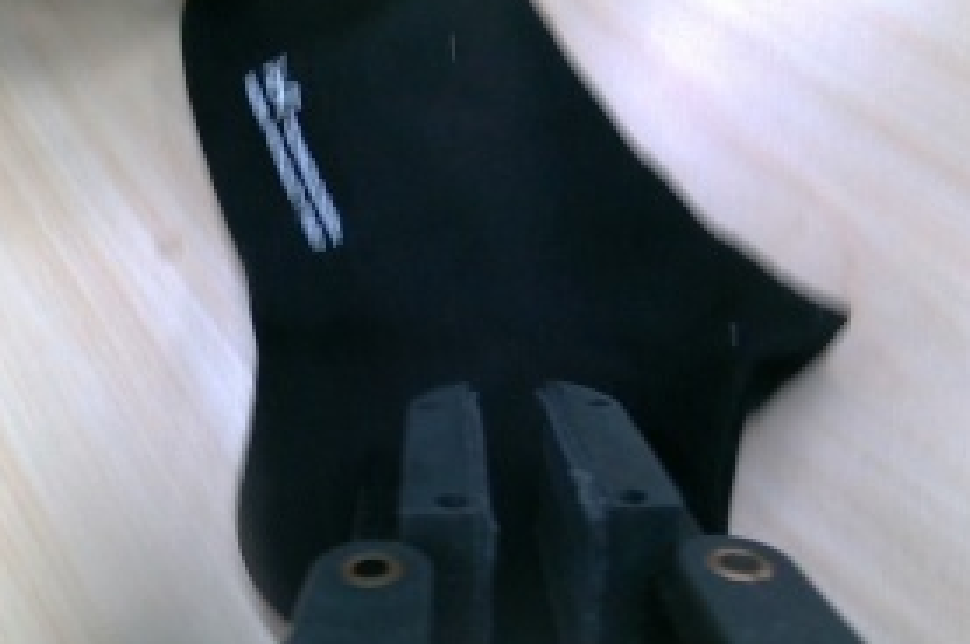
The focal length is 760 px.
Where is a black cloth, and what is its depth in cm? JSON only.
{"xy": [470, 243], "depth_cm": 14.4}
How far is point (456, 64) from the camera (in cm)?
17.1
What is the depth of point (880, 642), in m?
0.11
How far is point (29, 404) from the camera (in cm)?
13.4
